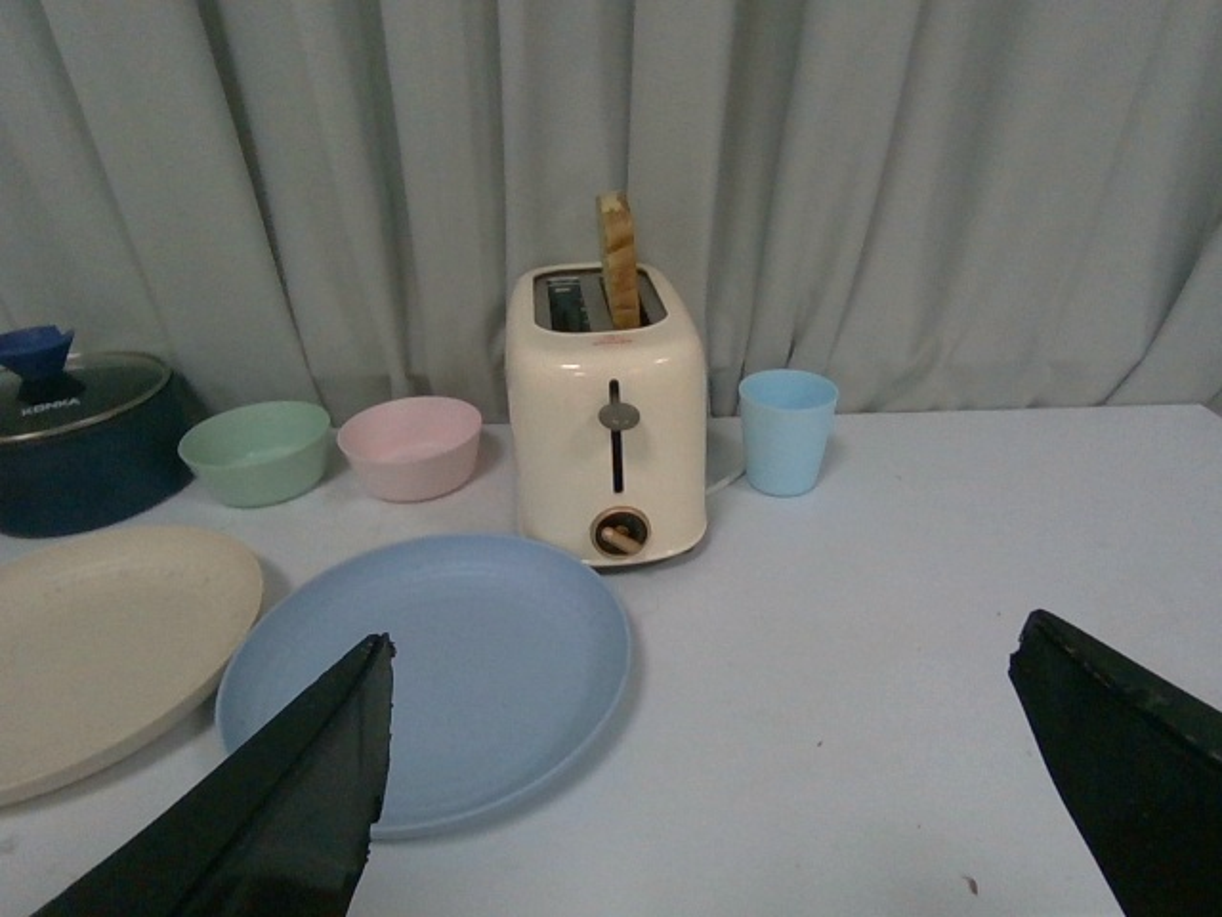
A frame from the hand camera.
depth reading for the blue plate located at x=510, y=635: 18.9 inches
range the toaster located at x=608, y=402 to the pot lid located at x=100, y=386: 17.2 inches
width across the toaster: 4.9 inches
the toaster actual length: 7.5 inches
